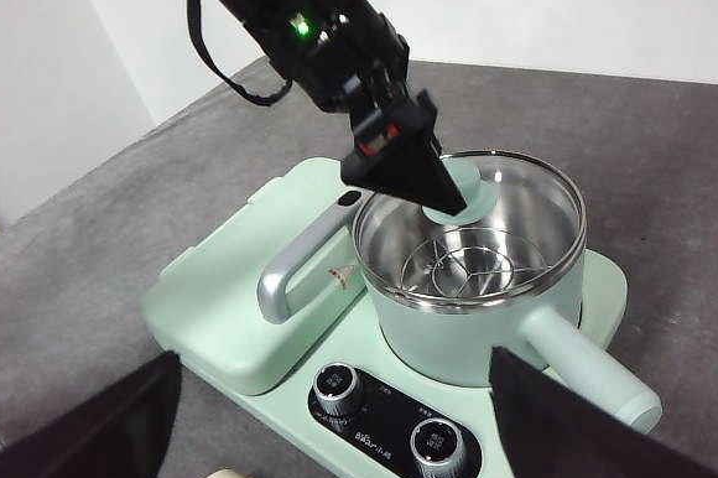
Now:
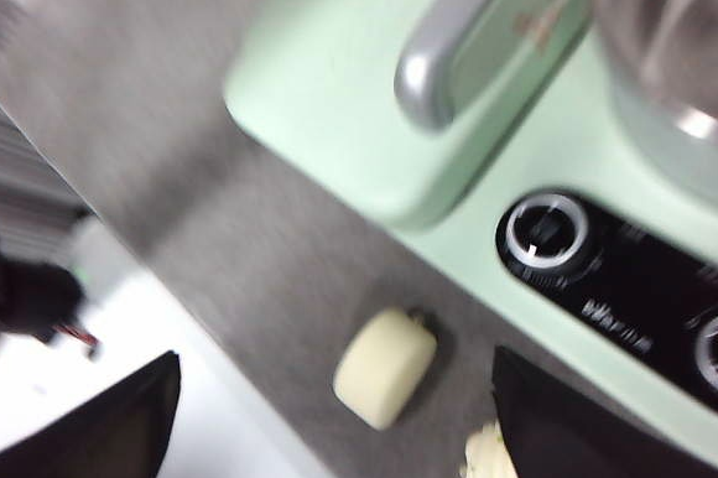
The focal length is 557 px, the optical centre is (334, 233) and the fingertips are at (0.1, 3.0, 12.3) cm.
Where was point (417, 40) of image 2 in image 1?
[273, 264]
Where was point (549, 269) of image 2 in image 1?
[336, 407]
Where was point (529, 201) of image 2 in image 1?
[328, 365]
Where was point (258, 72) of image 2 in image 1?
[170, 290]
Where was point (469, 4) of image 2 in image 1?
[304, 252]
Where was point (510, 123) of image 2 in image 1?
[324, 331]
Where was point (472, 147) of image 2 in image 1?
[299, 335]
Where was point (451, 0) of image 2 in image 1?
[294, 250]
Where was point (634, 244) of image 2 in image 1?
[387, 396]
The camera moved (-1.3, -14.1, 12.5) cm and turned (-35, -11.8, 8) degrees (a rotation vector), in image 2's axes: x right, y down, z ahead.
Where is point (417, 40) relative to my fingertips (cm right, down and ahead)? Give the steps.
Match in image 1: (273, 264)
Lens distortion: small
Without the rotation = (273, 264) rotated by (35, 11.8, -8) degrees = (370, -111)
Shift in y = -111 - 40 = -151 px
Pixels from centre = -111 - 233 = -344 px
Depth = (focal length * move down - pixels from centre * move ahead) / shift = (557 * (-14.1) - (-344) * 12.5) / (-151) = (-7853.7 - (-4300)) / (-151) = -3553.7 / (-151) = 23.5 cm
Right of the camera = (x - centre x) * depth / focal length = (417 - 334) * 23.5 / 557 = 3.5 cm
Down from the camera = (y - centre y) * depth / focal length = (40 - 233) * 23.5 / 557 = -8.1 cm
From the fingertips = (right, down, depth) - fingertips = (3.5, -8.1, 23.5) - (0.1, 3.0, 12.3) = (3.4, -11.1, 11.2) cm
If I closed now, would that point be between the fingertips? no
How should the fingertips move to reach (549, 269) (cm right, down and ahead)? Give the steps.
Match in image 1: (336, 407)
Lens distortion: small
Without the rotation = (336, 407) rotated by (35, 11.8, -8) degrees = (456, 45)
Shift in y = 45 - 269 = -224 px
Pixels from centre = 45 - 233 = -188 px
Depth = (focal length * move down - pixels from centre * move ahead) / shift = (557 * (-14.1) - (-188) * 12.5) / (-224) = (-7853.7 - (-2350)) / (-224) = -5503.7 / (-224) = 24.6 cm
Right of the camera = (x - centre x) * depth / focal length = (549 - 334) * 24.6 / 557 = 9.5 cm
Down from the camera = (y - centre y) * depth / focal length = (269 - 233) * 24.6 / 557 = 1.6 cm
From the fingertips = (right, down, depth) - fingertips = (9.5, 1.6, 24.6) - (0.1, 3.0, 12.3) = (9.4, -1.4, 12.3) cm
If I closed now, would that point be between the fingertips? no
